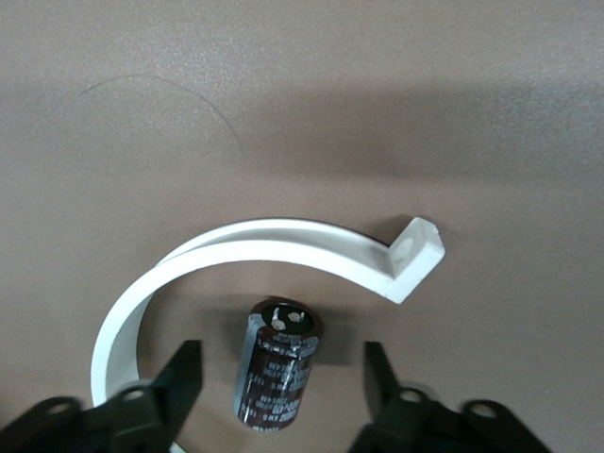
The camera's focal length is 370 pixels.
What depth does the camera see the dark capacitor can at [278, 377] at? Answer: Roughly 0.138 m.
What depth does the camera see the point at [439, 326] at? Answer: Roughly 0.156 m.
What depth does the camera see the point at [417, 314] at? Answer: Roughly 0.155 m.
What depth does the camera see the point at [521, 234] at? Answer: Roughly 0.140 m.
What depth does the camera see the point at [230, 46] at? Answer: Roughly 0.128 m.
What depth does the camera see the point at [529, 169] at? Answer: Roughly 0.132 m.
